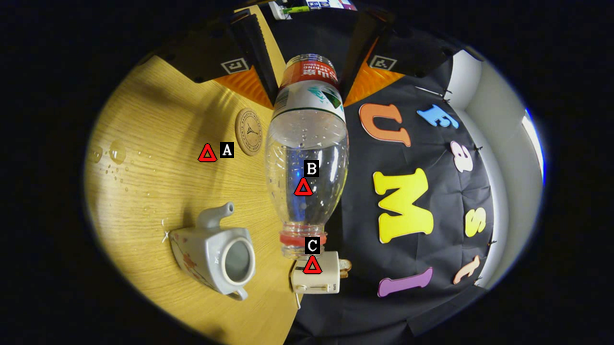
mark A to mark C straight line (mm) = 436
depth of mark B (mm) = 86
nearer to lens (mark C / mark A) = mark A
